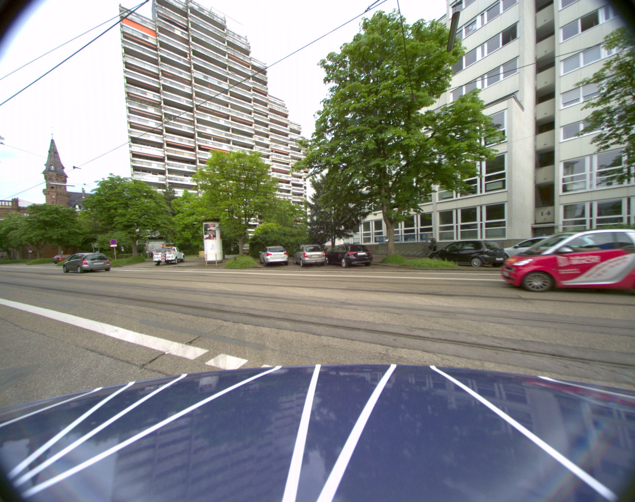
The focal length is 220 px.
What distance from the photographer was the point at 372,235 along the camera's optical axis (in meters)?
27.2

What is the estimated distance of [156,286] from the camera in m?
9.75

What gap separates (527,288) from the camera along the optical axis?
6742 mm

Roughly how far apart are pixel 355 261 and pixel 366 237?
1697 cm

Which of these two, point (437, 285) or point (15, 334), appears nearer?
point (15, 334)

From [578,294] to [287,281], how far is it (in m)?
8.67

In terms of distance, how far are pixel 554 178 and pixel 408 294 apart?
24457 millimetres

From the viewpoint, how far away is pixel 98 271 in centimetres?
1913

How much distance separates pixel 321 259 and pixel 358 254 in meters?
2.75

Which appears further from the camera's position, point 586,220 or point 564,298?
point 586,220

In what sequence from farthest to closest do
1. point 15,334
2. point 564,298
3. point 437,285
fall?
point 437,285, point 564,298, point 15,334

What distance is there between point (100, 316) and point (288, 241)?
1792 cm

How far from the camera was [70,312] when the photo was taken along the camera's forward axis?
5.94m

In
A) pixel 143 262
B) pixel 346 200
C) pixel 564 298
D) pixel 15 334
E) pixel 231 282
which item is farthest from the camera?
pixel 143 262

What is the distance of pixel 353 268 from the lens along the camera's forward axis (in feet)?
45.8

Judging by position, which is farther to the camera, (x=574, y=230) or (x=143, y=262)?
(x=143, y=262)

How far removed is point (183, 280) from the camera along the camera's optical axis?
457 inches

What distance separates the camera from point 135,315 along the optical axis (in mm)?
5525

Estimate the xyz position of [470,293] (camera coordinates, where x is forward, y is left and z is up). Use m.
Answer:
(6.32, -4.29, -1.13)

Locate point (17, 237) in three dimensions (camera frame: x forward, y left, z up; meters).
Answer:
(43.32, 58.62, 3.09)

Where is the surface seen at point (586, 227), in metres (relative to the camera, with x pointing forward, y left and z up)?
(18.42, -22.13, 2.12)

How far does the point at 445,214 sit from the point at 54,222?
5994cm

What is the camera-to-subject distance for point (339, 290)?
7491 mm
